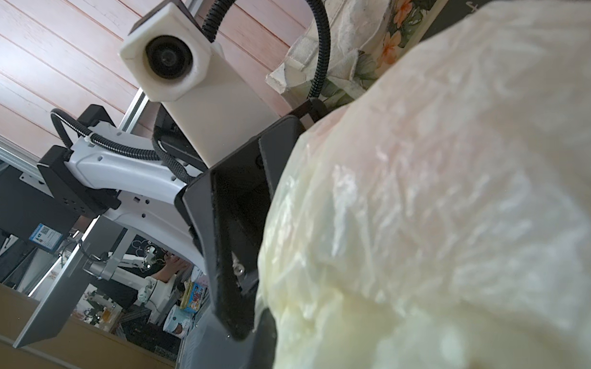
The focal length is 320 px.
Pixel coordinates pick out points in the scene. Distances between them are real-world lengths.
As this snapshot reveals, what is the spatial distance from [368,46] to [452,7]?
0.120m

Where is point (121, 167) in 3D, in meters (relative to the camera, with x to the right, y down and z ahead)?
(-0.190, -0.019, 0.338)

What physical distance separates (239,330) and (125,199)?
38.3 cm

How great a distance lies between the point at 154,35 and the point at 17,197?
1.016 metres

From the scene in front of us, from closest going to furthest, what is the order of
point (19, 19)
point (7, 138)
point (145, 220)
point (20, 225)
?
point (145, 220), point (19, 19), point (7, 138), point (20, 225)

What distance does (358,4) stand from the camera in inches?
16.22

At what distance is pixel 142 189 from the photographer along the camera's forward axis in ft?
1.125

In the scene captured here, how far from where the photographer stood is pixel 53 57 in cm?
67.3

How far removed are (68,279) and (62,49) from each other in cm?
59.1

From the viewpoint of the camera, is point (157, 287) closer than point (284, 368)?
No

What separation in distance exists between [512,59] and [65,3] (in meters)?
0.862

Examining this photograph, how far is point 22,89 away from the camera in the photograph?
0.696 metres

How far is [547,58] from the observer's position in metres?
0.052

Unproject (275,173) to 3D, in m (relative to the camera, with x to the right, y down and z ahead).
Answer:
(-0.009, -0.005, 0.132)

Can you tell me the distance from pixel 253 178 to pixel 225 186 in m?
0.015

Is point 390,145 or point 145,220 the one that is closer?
point 390,145

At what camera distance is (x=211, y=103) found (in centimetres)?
16.5

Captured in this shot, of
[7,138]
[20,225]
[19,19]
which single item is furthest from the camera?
[20,225]

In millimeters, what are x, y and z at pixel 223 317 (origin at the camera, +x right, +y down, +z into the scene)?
(-23, 37, 102)

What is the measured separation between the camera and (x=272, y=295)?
0.079 metres

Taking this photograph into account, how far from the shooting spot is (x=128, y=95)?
723 mm

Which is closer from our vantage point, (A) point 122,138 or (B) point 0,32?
(A) point 122,138

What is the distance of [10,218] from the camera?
847mm
